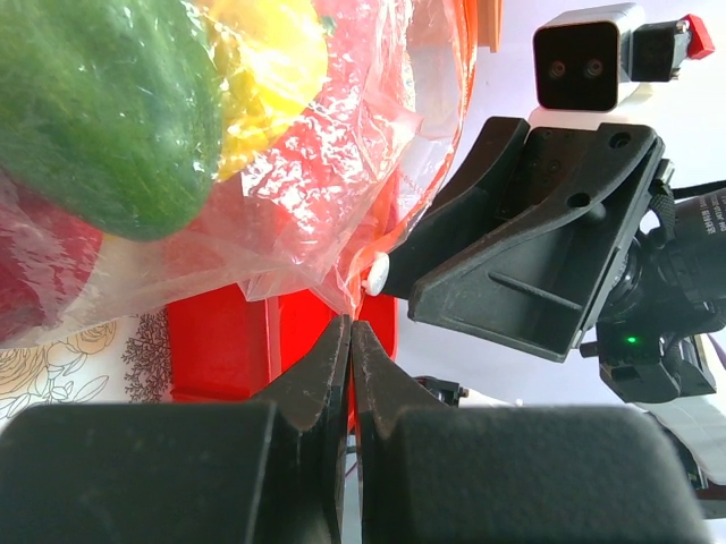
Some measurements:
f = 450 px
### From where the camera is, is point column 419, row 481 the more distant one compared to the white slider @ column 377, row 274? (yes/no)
No.

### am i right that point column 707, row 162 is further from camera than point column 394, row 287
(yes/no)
Yes.

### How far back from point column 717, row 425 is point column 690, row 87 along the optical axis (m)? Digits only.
0.314

